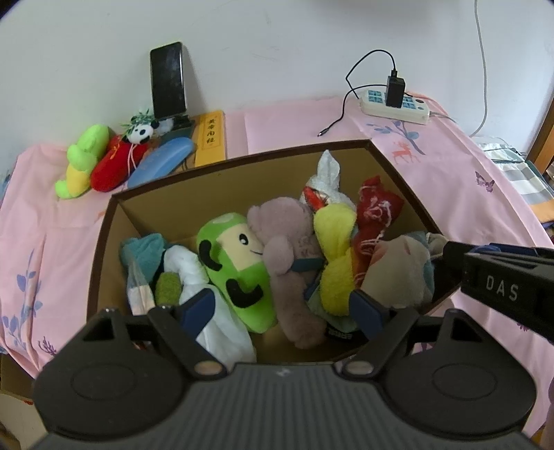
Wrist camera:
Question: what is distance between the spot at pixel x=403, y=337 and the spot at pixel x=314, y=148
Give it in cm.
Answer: 24.5 centimeters

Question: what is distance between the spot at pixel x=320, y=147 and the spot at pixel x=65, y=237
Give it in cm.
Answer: 46.6 centimeters

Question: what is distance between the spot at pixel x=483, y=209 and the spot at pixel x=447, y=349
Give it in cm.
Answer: 41.9 centimeters

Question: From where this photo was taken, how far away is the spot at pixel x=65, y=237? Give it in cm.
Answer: 35.0 centimeters

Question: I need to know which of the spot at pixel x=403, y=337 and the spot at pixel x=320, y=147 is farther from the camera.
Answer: the spot at pixel x=320, y=147

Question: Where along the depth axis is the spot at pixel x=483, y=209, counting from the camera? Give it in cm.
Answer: 35.0 centimeters

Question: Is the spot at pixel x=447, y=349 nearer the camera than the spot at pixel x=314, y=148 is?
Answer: yes

